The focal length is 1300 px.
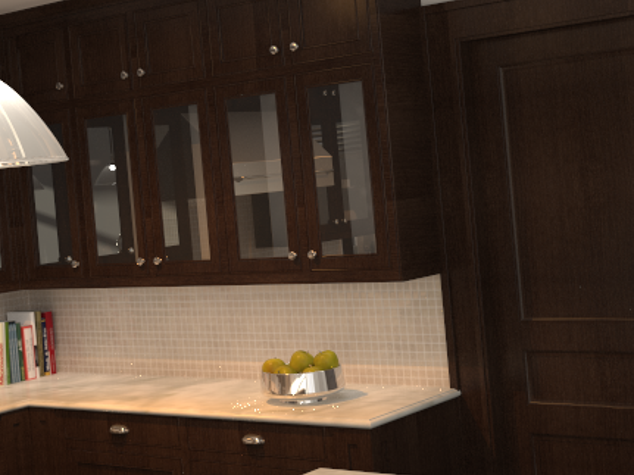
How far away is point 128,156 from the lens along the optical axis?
5377mm

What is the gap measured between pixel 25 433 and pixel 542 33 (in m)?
2.63

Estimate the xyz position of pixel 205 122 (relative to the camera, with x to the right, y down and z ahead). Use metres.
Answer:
(-0.44, -0.46, 5.12)

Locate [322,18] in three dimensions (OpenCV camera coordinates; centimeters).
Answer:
(2, -81, 478)

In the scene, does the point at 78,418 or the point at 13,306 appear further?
the point at 13,306

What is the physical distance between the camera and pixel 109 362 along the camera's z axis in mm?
5951

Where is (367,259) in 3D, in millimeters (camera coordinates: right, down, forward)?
(176, 78, 4758)

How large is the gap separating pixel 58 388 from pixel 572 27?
8.67 feet

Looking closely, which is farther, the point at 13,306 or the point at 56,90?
the point at 13,306

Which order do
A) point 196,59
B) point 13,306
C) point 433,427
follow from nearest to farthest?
point 433,427 → point 196,59 → point 13,306

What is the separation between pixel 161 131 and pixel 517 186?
1.44 metres

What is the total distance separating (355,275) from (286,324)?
0.66 metres

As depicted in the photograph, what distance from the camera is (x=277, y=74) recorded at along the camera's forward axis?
490 cm

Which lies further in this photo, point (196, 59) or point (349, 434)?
point (196, 59)

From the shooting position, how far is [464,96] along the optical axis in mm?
4818

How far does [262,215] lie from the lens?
16.4 feet

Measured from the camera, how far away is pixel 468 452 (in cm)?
493

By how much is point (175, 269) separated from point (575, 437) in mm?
1669

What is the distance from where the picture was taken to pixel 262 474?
4729mm

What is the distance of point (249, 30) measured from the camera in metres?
4.97

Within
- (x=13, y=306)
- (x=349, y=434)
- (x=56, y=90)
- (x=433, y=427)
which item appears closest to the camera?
(x=349, y=434)

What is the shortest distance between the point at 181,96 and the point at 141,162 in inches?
13.8

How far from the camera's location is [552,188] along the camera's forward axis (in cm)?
476
